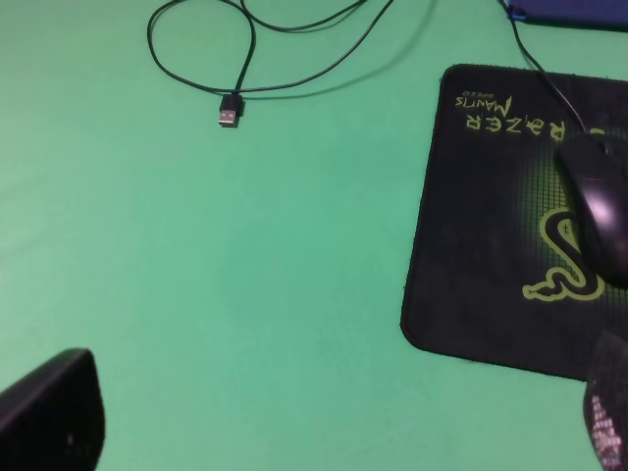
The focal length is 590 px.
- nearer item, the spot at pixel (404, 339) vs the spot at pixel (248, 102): the spot at pixel (404, 339)
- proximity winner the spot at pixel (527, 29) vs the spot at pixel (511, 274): the spot at pixel (511, 274)
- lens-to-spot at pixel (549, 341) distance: 14.0 inches
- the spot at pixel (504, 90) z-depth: 18.4 inches
